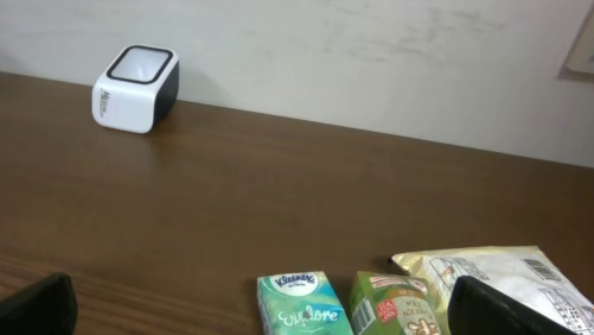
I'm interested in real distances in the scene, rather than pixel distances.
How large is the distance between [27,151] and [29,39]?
29.1 cm

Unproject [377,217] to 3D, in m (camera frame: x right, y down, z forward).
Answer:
(0.087, 0.055, 0.436)

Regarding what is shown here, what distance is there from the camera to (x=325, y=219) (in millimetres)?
420

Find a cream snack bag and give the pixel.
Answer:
[513,280]

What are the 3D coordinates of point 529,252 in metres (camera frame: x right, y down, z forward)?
(0.196, 0.071, 0.347)

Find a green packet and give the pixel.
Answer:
[400, 318]

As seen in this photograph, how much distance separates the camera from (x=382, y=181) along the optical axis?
50.8 cm

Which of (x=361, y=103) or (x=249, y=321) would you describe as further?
(x=361, y=103)

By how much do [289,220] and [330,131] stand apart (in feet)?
0.799

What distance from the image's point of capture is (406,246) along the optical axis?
40.2 cm

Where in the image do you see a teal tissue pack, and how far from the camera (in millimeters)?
(299, 317), 268 millimeters

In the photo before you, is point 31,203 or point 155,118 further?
point 155,118

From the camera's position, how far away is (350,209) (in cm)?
44.1

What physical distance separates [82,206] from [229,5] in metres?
0.355

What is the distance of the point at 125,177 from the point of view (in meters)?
0.423

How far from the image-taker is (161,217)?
37.4 centimetres

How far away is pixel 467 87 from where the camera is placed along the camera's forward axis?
1.948ft

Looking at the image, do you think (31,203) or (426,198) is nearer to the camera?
(31,203)

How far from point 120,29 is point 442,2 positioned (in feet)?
1.587

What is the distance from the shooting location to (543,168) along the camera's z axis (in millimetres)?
618
